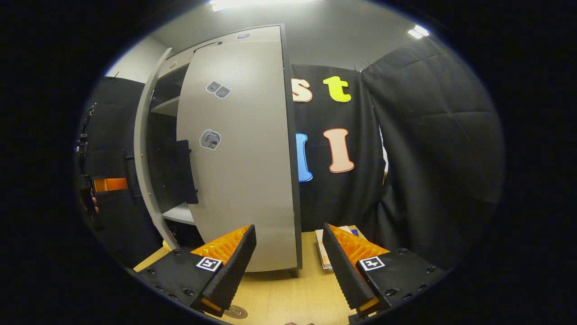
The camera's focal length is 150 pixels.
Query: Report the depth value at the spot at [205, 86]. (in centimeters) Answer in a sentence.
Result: The spot at [205, 86] has a depth from the camera of 24.9 centimeters.
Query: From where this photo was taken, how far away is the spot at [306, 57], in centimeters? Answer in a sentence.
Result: The spot at [306, 57] sits 88.1 centimeters from the camera.
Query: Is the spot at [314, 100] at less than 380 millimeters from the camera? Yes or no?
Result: No.
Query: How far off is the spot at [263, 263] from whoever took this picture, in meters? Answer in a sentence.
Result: The distance from the camera to the spot at [263, 263] is 0.346 meters.
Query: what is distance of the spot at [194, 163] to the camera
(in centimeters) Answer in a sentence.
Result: The z-distance from the camera to the spot at [194, 163] is 27.3 centimeters.
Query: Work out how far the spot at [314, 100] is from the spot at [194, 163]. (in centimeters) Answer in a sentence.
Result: Between the spot at [314, 100] and the spot at [194, 163], the distance is 86.9 centimeters.
